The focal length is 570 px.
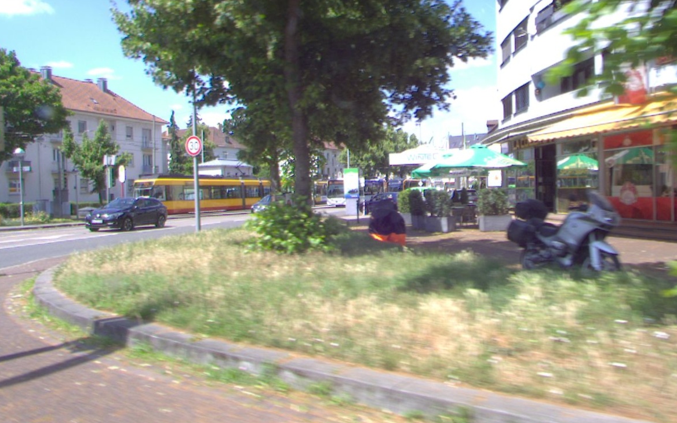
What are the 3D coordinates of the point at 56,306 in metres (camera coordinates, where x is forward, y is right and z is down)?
(6.58, -3.04, 0.99)

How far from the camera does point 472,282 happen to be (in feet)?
20.7

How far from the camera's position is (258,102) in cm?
1237

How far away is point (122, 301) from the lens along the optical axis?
628cm

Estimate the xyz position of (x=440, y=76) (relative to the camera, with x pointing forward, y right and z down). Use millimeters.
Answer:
(10550, 1942, -2443)

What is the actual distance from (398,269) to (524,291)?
8.39 ft

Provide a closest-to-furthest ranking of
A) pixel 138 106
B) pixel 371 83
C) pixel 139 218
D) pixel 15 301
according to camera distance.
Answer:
pixel 15 301, pixel 371 83, pixel 139 218, pixel 138 106

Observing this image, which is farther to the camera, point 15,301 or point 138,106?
point 138,106

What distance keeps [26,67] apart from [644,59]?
4481 centimetres

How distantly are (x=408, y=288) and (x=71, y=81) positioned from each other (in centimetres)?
6801

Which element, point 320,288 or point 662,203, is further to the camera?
point 662,203

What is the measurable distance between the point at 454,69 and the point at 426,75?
529 millimetres

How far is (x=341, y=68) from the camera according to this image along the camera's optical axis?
387 inches

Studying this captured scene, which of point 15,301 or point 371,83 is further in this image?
point 371,83

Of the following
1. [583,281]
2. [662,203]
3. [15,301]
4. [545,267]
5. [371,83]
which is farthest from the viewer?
[662,203]

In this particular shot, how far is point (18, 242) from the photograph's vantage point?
20.3 meters

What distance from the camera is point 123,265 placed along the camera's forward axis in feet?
29.1

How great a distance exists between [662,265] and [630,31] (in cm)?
768

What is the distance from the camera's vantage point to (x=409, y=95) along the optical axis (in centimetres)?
1058

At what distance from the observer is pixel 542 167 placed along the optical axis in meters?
27.1

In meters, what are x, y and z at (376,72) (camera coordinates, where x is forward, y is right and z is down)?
(9.37, 0.64, -2.23)

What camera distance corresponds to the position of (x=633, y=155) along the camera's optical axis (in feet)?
57.8

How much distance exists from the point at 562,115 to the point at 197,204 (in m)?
38.7
